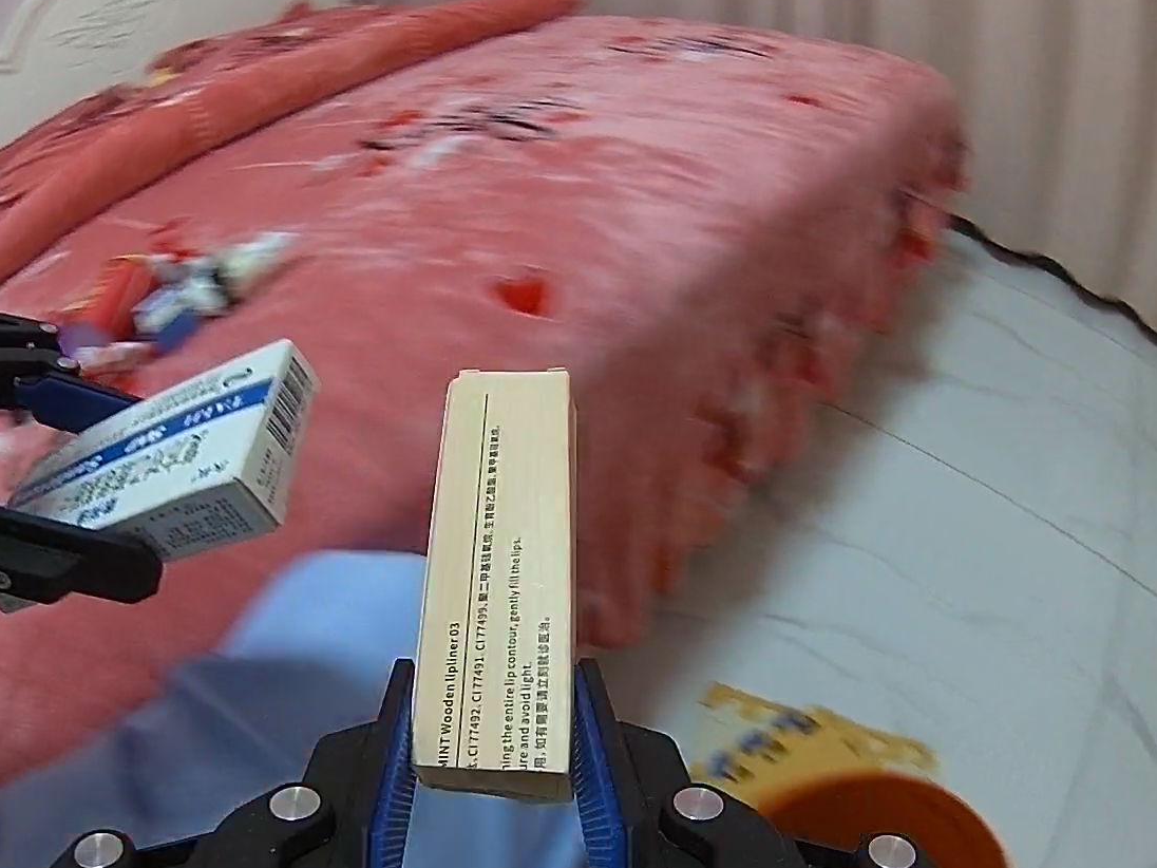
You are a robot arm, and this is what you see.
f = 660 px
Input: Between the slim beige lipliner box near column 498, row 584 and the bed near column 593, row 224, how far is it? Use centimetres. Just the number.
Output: 41.9
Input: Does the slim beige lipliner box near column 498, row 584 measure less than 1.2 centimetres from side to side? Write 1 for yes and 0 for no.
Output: 0
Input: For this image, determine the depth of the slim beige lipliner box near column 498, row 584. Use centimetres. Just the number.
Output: 11.7
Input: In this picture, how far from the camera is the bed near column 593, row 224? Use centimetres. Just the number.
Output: 45.5
